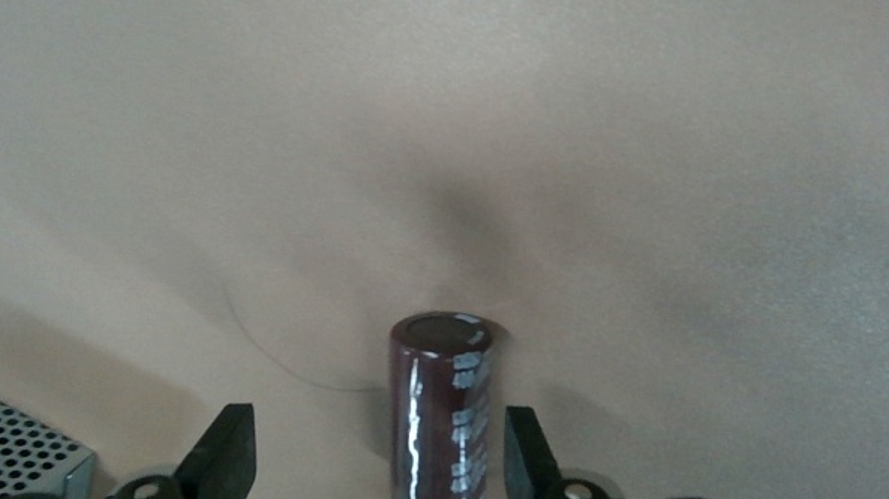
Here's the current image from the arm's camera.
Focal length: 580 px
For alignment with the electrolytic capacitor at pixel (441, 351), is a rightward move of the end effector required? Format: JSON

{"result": true}

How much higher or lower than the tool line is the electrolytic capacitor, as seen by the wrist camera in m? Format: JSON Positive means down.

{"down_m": -0.030}

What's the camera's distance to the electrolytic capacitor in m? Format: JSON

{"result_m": 0.157}

